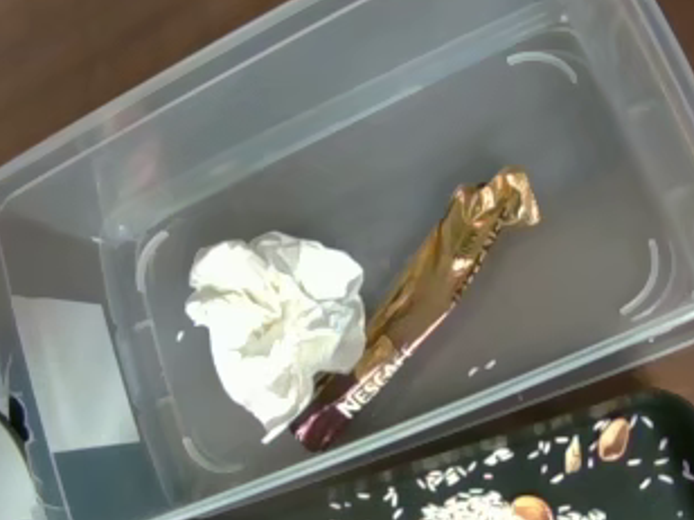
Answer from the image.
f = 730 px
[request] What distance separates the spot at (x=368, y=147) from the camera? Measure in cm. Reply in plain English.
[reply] Approximately 40.6 cm.
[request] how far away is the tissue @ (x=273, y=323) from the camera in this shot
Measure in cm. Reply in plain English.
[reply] Around 35.5 cm.
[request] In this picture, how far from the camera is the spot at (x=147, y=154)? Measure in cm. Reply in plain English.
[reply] 38.7 cm.
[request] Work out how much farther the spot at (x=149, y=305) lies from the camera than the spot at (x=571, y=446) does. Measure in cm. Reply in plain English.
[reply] Around 9.7 cm, I think.
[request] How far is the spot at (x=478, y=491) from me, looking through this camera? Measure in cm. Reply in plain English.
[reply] Somewhere near 35.4 cm.
